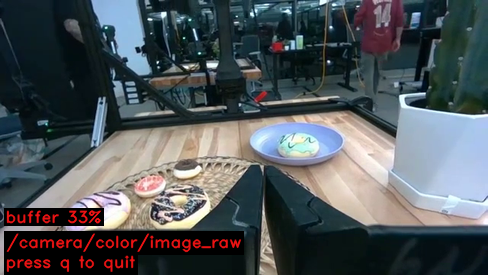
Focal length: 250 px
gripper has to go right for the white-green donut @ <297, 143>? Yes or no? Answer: Yes
